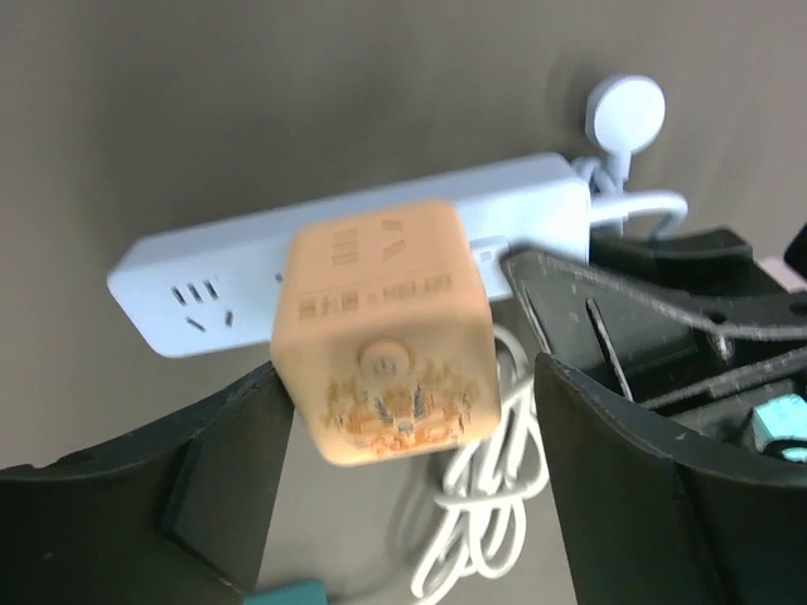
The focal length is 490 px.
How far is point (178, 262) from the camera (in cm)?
17.9
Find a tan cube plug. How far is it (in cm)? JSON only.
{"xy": [382, 345], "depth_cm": 12.1}
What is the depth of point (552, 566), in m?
0.38
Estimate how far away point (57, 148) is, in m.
0.19
